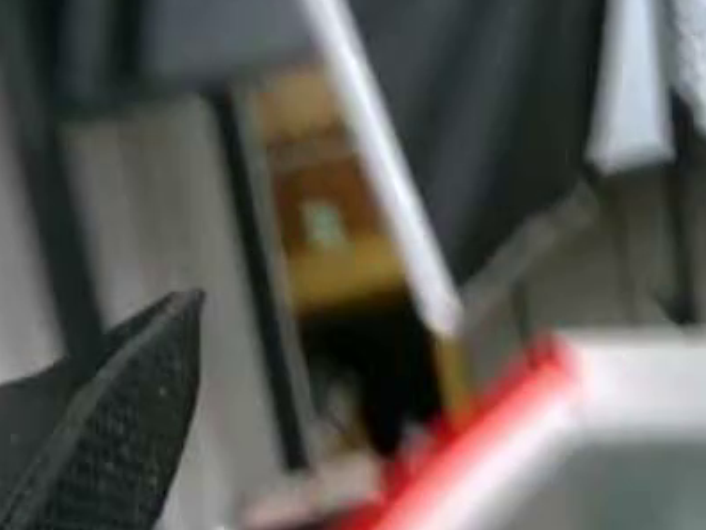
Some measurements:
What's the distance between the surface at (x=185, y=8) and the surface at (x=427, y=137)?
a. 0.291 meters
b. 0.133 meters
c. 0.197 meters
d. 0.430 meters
a.
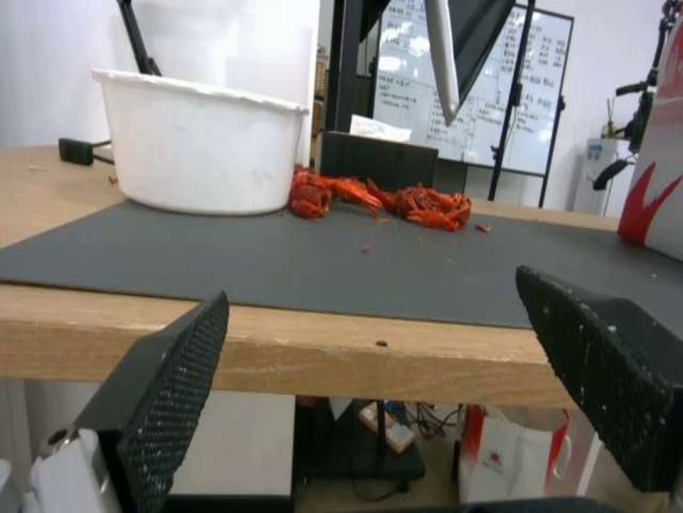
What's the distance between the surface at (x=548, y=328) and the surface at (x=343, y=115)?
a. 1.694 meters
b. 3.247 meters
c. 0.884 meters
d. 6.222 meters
c.
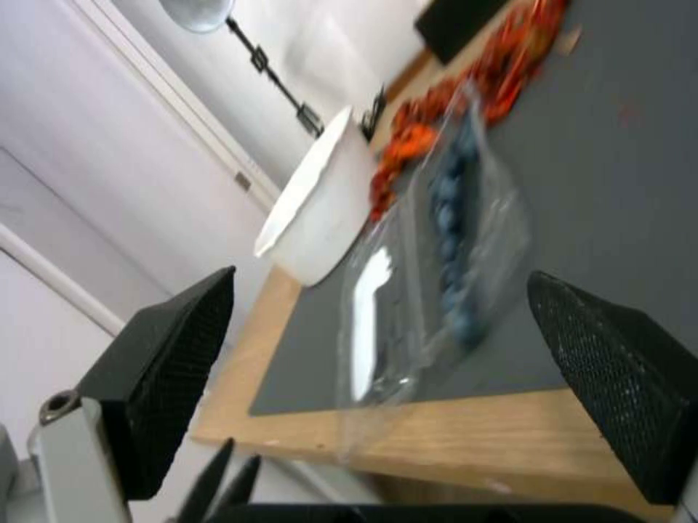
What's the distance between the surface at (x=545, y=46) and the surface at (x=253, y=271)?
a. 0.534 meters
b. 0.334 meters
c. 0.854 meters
c.
